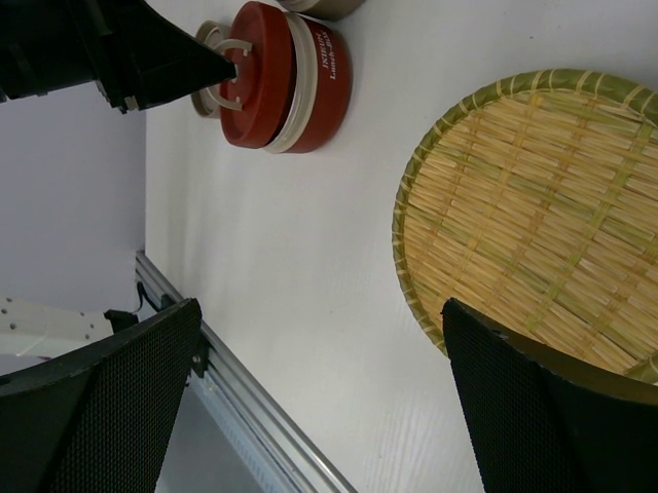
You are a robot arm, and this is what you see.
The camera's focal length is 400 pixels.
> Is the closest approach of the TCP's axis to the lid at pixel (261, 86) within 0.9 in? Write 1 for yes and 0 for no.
0
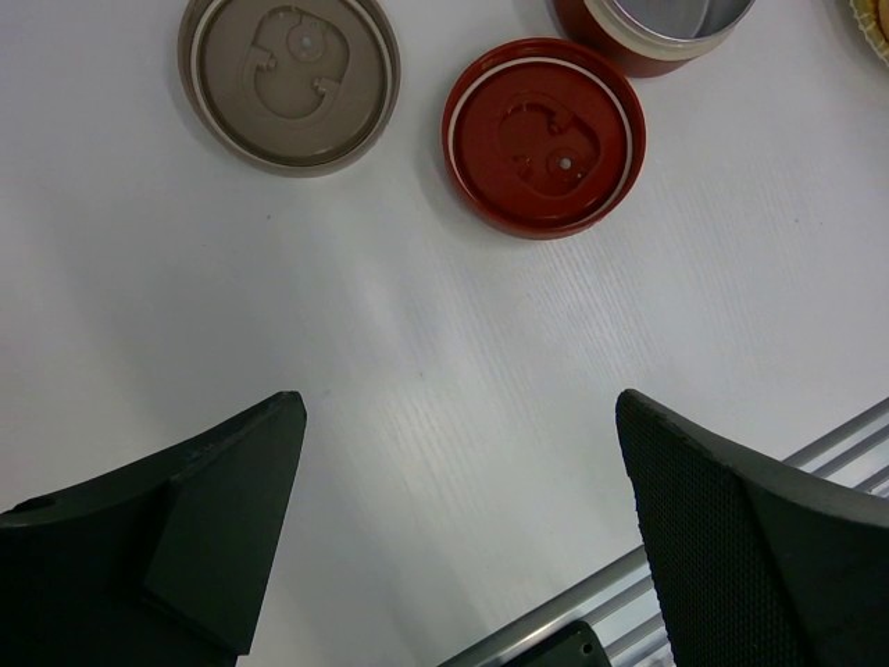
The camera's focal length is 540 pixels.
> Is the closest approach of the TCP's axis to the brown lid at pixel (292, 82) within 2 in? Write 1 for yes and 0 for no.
0
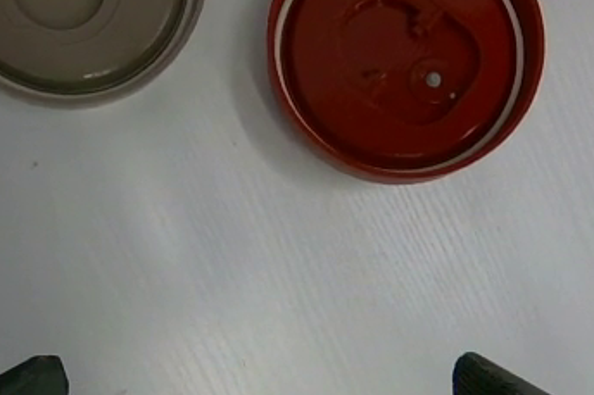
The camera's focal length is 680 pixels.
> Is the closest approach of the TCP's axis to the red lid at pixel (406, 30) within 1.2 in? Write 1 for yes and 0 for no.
0
